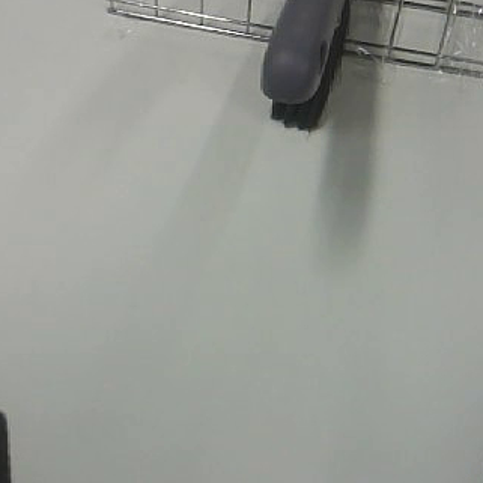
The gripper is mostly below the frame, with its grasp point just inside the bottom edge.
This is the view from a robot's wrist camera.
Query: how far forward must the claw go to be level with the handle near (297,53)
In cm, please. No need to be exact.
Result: Roughly 26 cm ahead of the tips.
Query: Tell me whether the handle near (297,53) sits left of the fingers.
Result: no
